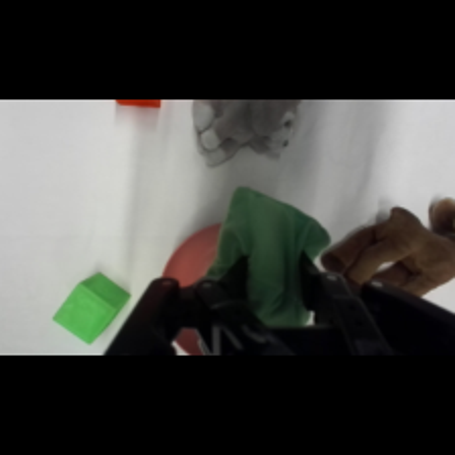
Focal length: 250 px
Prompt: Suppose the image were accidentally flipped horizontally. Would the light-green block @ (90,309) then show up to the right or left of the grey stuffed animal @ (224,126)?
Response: right

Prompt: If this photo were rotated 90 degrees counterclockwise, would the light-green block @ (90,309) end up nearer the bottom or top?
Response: bottom

